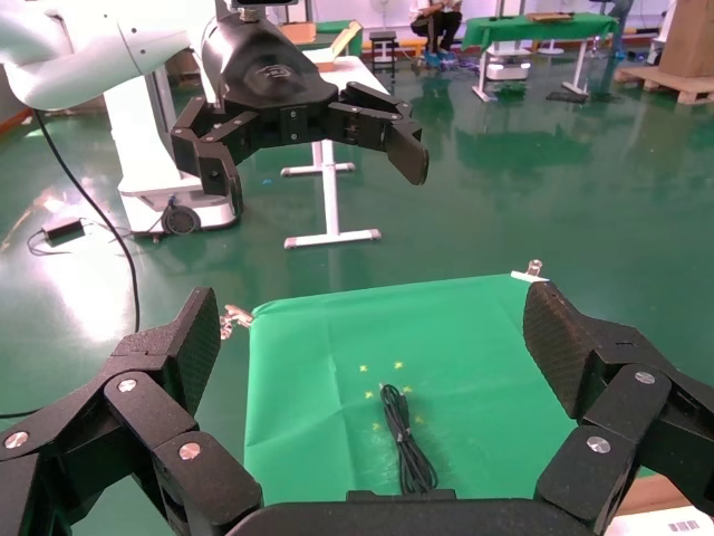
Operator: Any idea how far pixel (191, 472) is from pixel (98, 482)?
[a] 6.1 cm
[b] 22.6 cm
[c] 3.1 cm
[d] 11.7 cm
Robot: [c]
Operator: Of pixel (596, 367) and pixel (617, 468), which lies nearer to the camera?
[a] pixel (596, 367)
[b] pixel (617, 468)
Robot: [b]
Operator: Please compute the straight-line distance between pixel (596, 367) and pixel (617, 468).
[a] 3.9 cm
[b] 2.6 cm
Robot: [a]
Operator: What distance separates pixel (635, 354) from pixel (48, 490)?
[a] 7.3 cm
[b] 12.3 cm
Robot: [b]
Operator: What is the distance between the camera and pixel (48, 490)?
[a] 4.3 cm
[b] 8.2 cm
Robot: [b]
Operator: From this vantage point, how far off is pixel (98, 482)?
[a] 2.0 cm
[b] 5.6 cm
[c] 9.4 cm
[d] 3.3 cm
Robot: [c]
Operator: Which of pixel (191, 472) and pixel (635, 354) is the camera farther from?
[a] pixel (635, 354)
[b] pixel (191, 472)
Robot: [a]
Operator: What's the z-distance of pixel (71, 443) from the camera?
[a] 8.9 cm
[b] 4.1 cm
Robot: [a]
